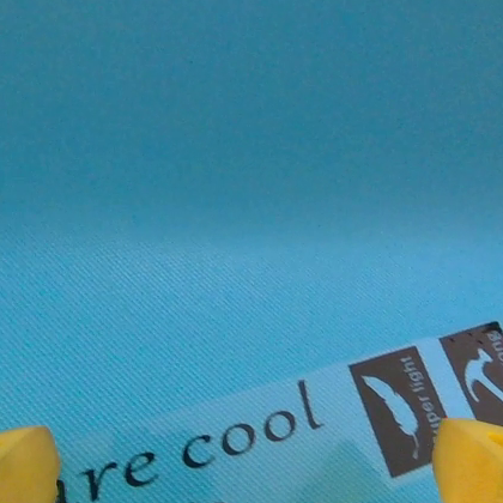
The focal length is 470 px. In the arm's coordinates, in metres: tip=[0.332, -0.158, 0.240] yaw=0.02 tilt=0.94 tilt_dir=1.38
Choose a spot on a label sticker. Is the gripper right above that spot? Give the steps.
Label sticker: pixel (500, 394)
Where the gripper would land: (227, 454)
Gap right in the image ≈ 0.071 m
Gap up in the image ≈ 0.017 m
Image right, in the arm's axes = (cos(yaw), sin(yaw)) = (cos(0.02), sin(0.02)) = (1.000, 0.020)
Image up, in the arm's axes = (-sin(yaw), cos(yaw)) = (-0.020, 1.000)
Move = gap right × image right + gap up × image up = 0.071 × (1.000, 0.020) + 0.017 × (-0.020, 1.000) = (0.071, 0.018) m
Target = tip + move = (0.332, -0.158) + (0.071, 0.018) = (0.403, -0.140) m
Distance to move = √(0.071² + 0.018²) = 0.073 m
Lined up (within 0.02 m)? 0.073 ≥ 0.02, so no
